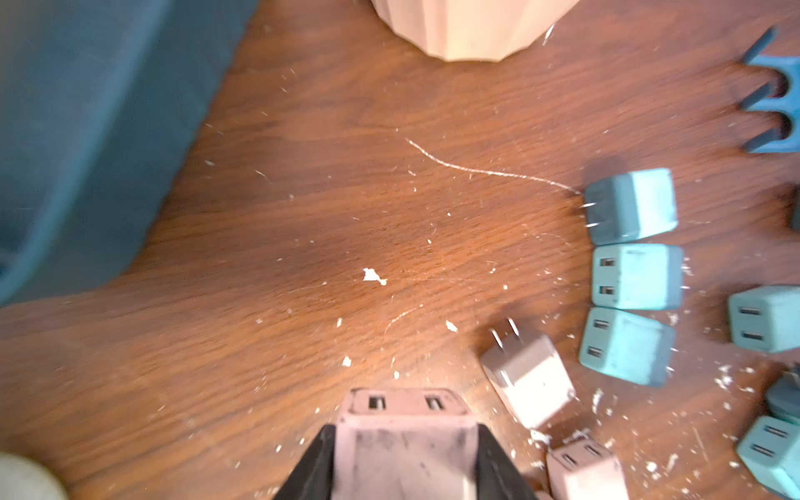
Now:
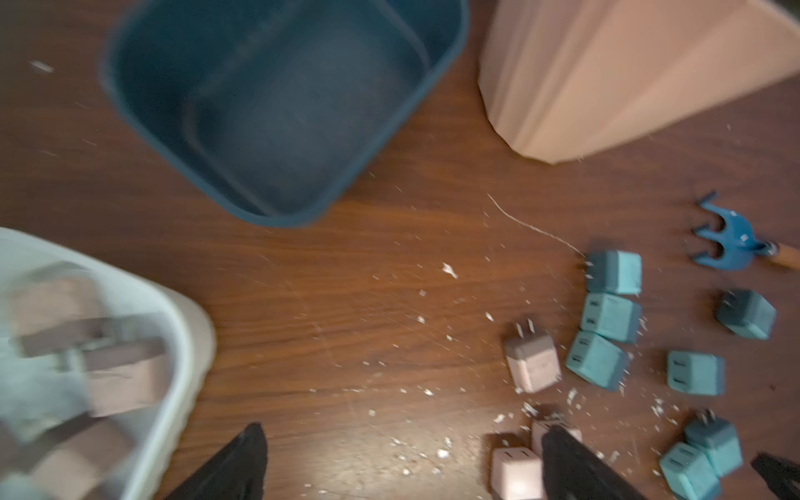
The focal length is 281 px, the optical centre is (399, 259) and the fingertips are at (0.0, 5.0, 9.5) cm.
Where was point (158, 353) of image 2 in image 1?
out of view
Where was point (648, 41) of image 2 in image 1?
out of view
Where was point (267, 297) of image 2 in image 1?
[96, 399]
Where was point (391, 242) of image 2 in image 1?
[270, 261]
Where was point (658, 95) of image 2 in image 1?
out of view
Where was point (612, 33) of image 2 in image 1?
out of view
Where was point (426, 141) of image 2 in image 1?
[285, 81]
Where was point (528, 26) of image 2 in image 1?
out of view
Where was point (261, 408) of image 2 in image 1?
out of view
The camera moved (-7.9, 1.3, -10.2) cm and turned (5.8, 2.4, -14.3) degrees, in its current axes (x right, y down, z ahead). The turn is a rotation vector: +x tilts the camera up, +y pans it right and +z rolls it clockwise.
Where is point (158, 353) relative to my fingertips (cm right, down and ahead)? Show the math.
In image 1: out of view, so can't triangulate
Estimated depth ≈ 20.6 cm
Right of the camera ≈ -17.8 cm
Down from the camera ≈ 6.4 cm
Offset = (right, down, depth) - fingertips = (-17.8, 6.4, 20.6) - (0.0, 5.0, 9.5) = (-17.8, 1.4, 11.1) cm
Between the fingers? no
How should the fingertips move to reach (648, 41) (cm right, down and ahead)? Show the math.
In image 1: out of view, so can't triangulate
Estimated depth ≈ 15.7 cm
Right of the camera ≈ 13.9 cm
Down from the camera ≈ -11.5 cm
Offset = (right, down, depth) - fingertips = (13.9, -11.5, 15.7) - (0.0, 5.0, 9.5) = (13.9, -16.5, 6.2) cm
Between the fingers? no
